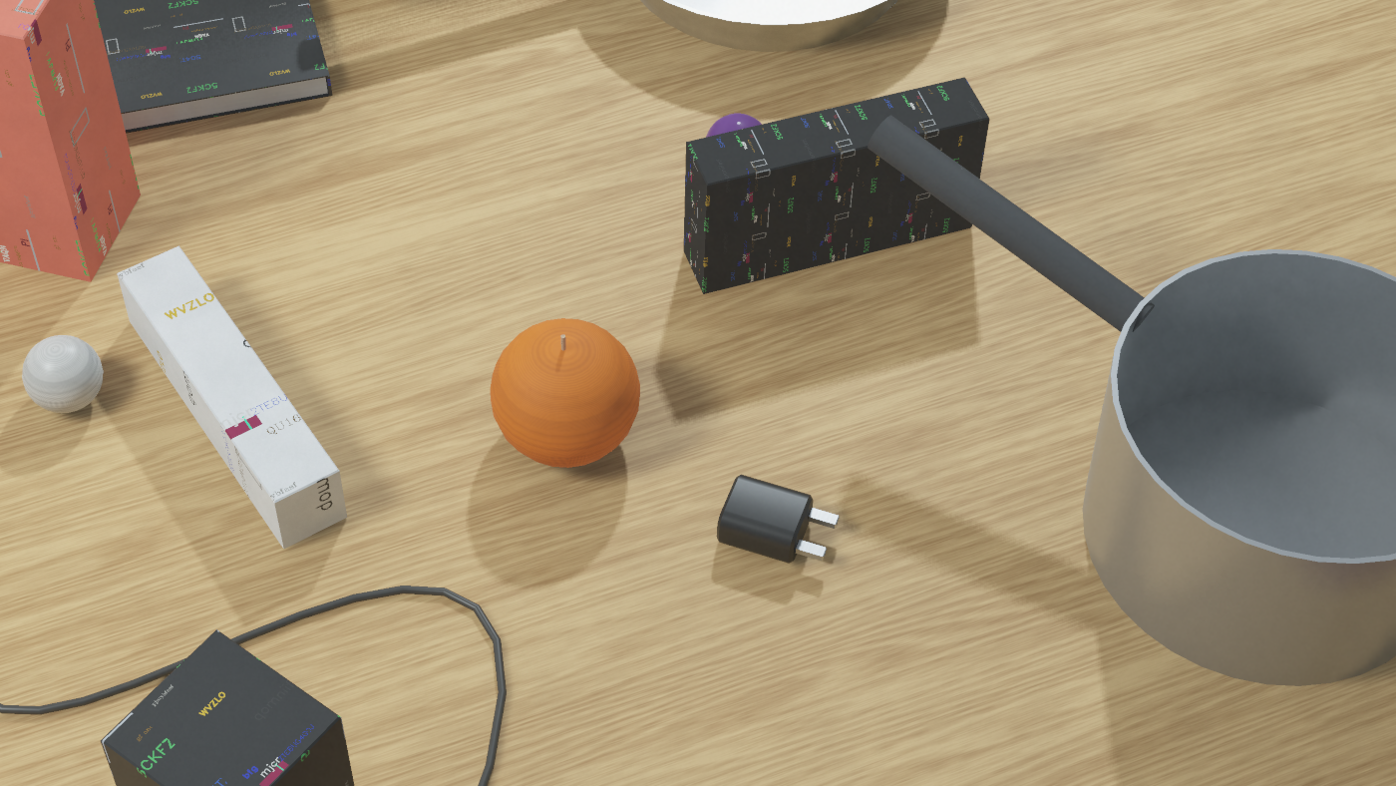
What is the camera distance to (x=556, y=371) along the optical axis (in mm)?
1217

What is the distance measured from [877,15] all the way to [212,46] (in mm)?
417

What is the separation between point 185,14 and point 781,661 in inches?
23.14

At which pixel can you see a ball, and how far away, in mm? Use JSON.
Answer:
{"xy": [62, 374], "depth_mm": 1253}

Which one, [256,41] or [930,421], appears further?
[256,41]

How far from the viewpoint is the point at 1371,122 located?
1448 millimetres

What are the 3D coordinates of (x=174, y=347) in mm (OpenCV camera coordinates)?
(-284, -25, 1260)

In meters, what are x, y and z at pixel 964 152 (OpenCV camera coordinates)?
(0.152, -0.137, 1.328)

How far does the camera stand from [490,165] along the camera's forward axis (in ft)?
4.62

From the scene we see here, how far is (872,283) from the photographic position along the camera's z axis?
1.36 meters

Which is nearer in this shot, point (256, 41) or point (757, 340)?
point (757, 340)

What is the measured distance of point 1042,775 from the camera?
45.49 inches

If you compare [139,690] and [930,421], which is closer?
[139,690]

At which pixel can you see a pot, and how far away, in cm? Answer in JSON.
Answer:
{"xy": [1235, 437], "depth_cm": 128.6}

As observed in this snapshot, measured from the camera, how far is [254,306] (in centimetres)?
133.5

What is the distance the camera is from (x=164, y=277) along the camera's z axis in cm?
129.1

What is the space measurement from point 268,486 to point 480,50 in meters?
0.39

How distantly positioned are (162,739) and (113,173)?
0.52 meters

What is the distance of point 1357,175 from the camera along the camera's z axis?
1419mm
